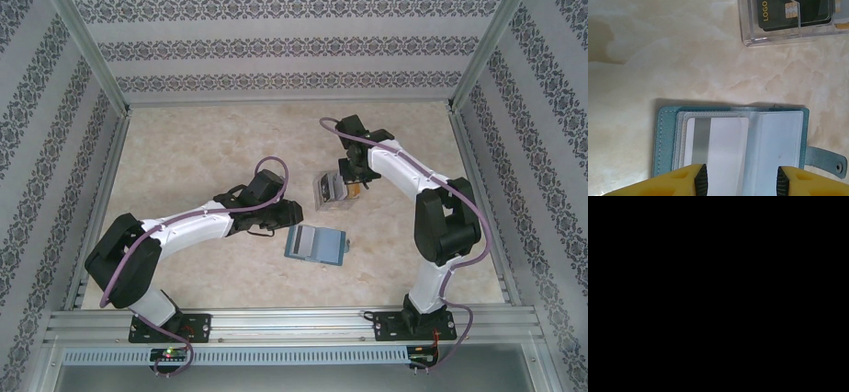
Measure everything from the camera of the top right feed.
1. How far are you from the card holder seen at column 789, row 147? Measure from the fingertips.
13.3 cm
